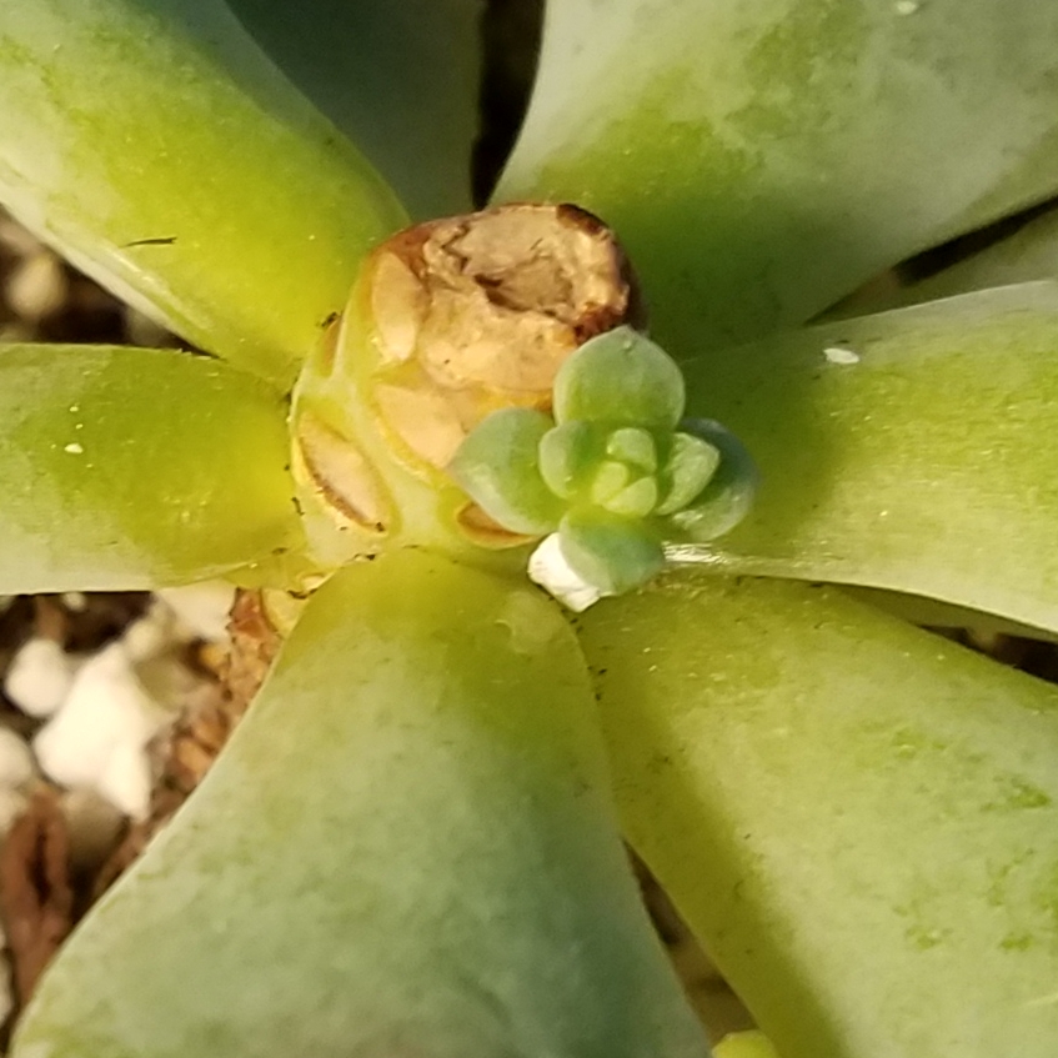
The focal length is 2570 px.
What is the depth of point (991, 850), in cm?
11.9
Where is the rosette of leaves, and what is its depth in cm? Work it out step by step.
Position in the image: (610, 465)
Edges: (457, 452), (755, 475)
Size in pixels = sqrt((755 - 457)**2 + (475 - 452)**2) = 299 px
True size ~ 1.3 cm
Distance = focal length * true size / size in pixels = 2570 * 1.3 / 299 = 11.2 cm
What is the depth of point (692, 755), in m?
0.125
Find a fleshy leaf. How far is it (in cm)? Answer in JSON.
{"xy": [620, 382], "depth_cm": 10.9}
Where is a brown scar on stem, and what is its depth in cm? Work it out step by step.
Position in the image: (486, 316)
Edges: (376, 394), (608, 229)
Size in pixels = sqrt((608 - 376)**2 + (394 - 229)**2) = 285 px
True size ~ 1.3 cm
Distance = focal length * true size / size in pixels = 2570 * 1.3 / 285 = 11.7 cm
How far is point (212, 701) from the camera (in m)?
0.159
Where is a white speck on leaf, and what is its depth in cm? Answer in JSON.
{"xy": [560, 576], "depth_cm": 12.0}
